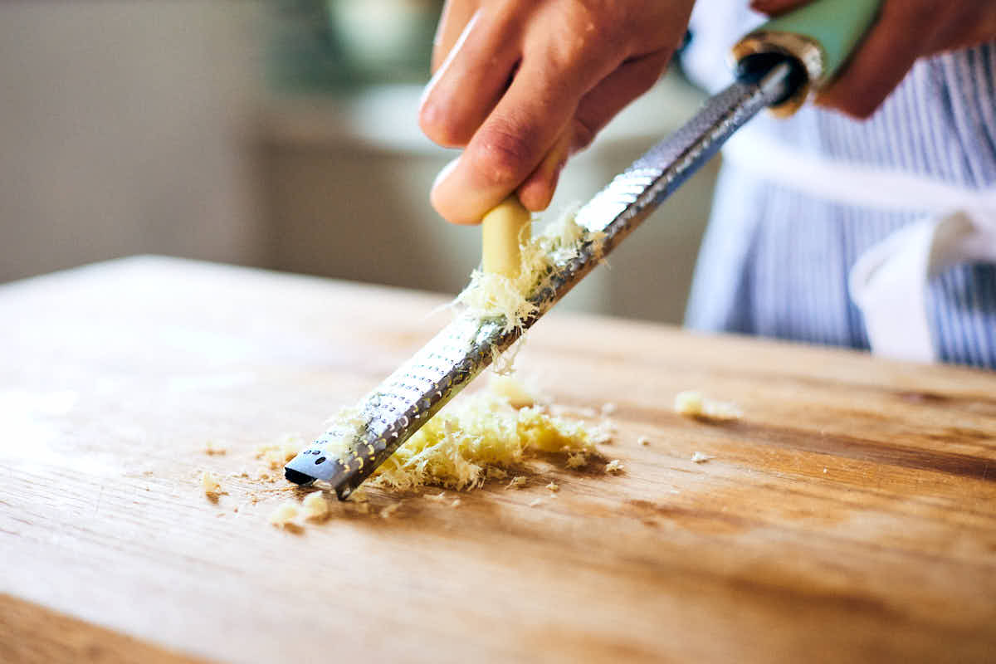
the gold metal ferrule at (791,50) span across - 3 cm
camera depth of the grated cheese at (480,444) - 38 cm
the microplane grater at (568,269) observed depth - 38 cm
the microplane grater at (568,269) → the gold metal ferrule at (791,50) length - 11 cm
